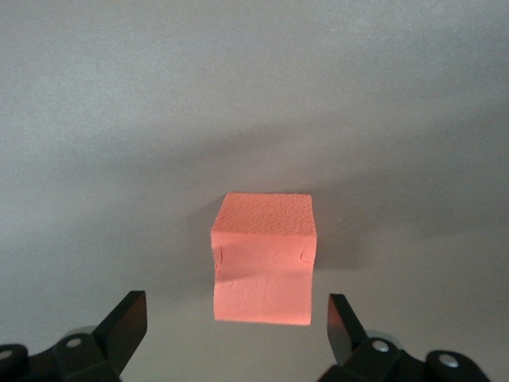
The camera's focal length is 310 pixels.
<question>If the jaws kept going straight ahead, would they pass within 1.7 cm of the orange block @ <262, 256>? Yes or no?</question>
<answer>No.</answer>
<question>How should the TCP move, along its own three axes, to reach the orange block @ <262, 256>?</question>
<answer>Right by 1.3 cm / up by 2.8 cm / forward by 0.5 cm.</answer>
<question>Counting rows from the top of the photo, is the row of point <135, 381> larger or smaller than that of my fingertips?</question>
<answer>Larger.</answer>
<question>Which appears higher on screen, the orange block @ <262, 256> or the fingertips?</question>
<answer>The orange block @ <262, 256>.</answer>
